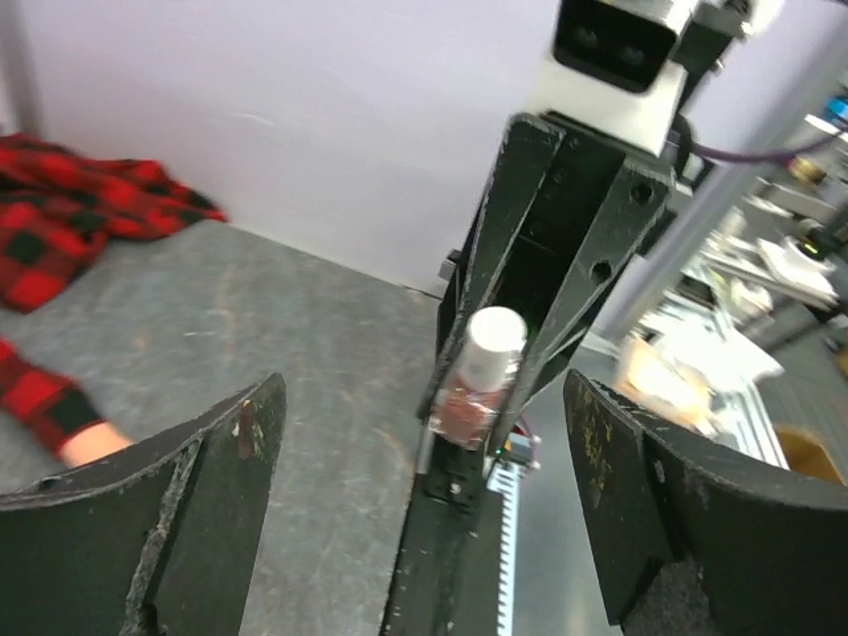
Q1. Would sliding the red-and-black plaid sleeve near column 48, row 403 rightward in the image start closing the horizontal gap to the white cap near column 496, row 331?
a) no b) yes
A1. b

Q2. If things can only be pushed rightward in the camera's view, which of the bottle near column 469, row 396 or the red-and-black plaid sleeve near column 48, row 403 should be pushed to widen the gap between them?
a) the bottle b) the red-and-black plaid sleeve
A2. a

Q3. If a depth map placed the red-and-black plaid sleeve near column 48, row 403 at the distance where the white cap near column 496, row 331 really is, would the mapped distance for the red-and-black plaid sleeve near column 48, row 403 be too high or too low?
a) too high b) too low
A3. b

